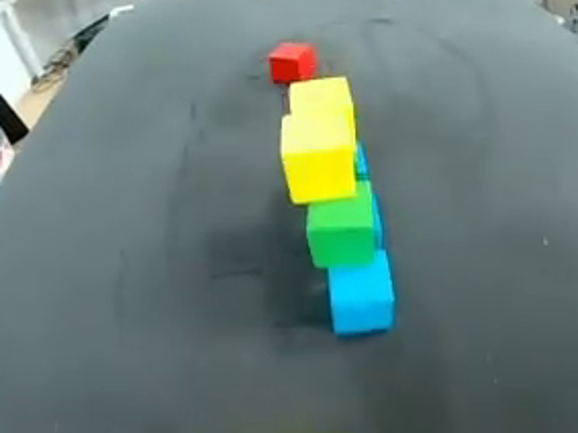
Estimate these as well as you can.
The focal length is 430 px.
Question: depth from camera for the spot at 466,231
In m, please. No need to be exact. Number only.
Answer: 0.25

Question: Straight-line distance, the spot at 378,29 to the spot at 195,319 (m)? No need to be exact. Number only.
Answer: 0.39

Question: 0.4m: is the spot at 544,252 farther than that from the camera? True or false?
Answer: false

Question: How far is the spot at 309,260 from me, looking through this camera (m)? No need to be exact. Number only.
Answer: 0.26

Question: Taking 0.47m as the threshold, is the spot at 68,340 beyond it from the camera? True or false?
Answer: false

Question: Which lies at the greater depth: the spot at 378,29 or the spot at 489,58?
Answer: spot at 378,29

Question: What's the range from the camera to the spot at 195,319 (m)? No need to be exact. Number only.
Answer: 0.24

